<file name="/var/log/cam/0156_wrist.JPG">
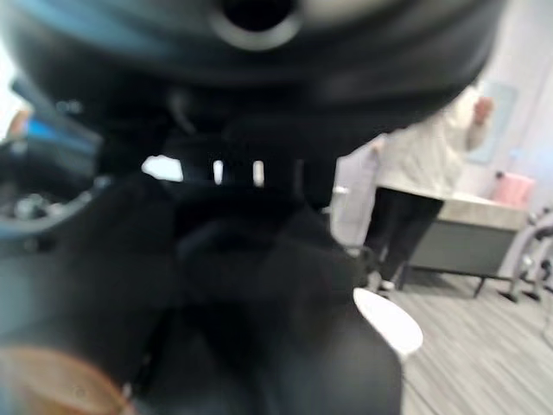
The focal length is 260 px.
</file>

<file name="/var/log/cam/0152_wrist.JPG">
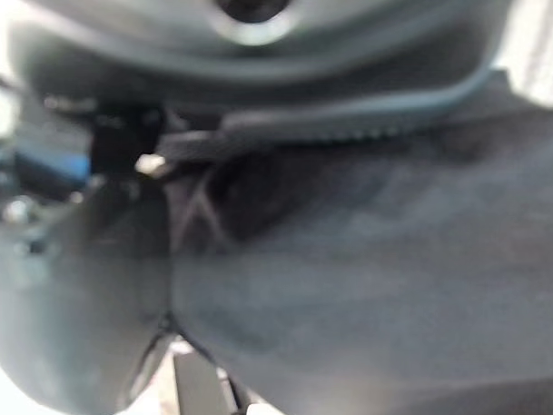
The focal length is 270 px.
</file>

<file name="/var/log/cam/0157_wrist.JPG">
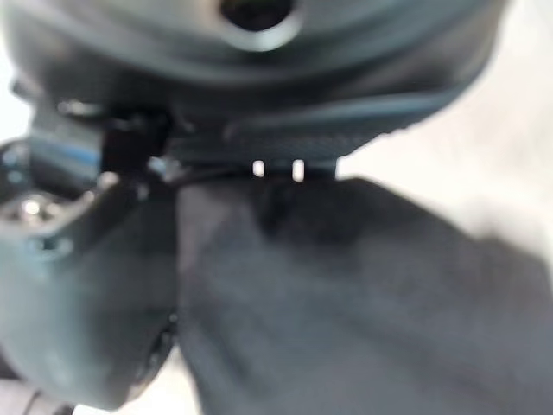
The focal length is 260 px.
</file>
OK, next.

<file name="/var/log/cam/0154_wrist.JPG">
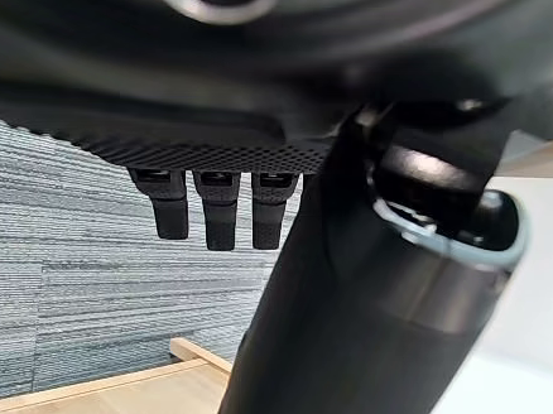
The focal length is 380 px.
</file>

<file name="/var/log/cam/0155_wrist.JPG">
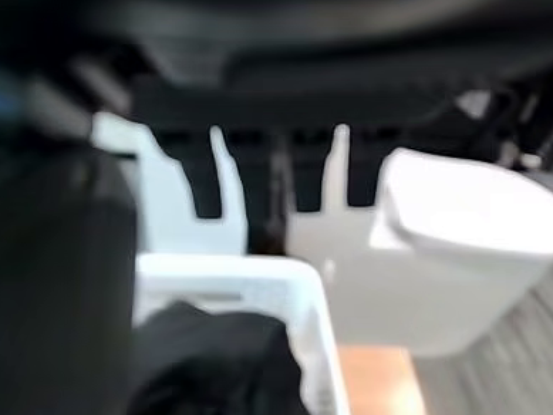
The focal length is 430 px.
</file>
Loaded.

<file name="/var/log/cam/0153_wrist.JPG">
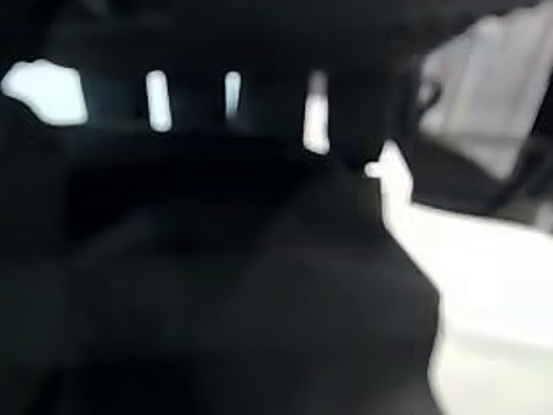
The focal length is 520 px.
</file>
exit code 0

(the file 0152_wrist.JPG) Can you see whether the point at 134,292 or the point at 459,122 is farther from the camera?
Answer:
The point at 459,122 is further.
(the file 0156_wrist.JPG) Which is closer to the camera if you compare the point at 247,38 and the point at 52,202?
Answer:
the point at 247,38
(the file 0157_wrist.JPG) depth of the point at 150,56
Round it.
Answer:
The point at 150,56 sits about 4 cm away.
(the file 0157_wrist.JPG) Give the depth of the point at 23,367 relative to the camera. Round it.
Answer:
7 cm from the camera.
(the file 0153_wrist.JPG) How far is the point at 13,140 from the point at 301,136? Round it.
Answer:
Around 5 cm.
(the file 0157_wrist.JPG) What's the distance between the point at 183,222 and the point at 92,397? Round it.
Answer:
It's about 6 cm.
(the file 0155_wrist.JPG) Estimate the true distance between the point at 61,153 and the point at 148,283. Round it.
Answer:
Roughly 40 cm.
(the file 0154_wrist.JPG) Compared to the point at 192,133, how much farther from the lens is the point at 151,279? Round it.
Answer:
61 cm more distance.
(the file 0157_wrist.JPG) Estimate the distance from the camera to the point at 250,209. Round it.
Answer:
Its depth is about 10 cm.
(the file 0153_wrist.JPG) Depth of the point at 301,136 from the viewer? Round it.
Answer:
It's roughly 10 cm from the lens.
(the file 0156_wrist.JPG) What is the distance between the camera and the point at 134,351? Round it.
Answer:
Maybe 6 cm.
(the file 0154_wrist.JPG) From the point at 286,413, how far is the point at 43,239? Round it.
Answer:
Looks like 59 cm.
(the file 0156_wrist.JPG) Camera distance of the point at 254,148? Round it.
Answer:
Its depth is about 8 cm.
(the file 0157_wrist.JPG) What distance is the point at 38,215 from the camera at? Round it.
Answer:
Somewhere near 5 cm.
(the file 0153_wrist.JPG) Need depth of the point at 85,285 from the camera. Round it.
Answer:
The point at 85,285 sits about 8 cm away.
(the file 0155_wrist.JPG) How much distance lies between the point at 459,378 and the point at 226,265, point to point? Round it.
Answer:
Somewhere around 78 cm.
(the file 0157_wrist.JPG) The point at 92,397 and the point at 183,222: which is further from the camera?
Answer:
the point at 183,222
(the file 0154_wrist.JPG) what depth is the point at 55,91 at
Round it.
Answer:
I'd estimate 6 cm.
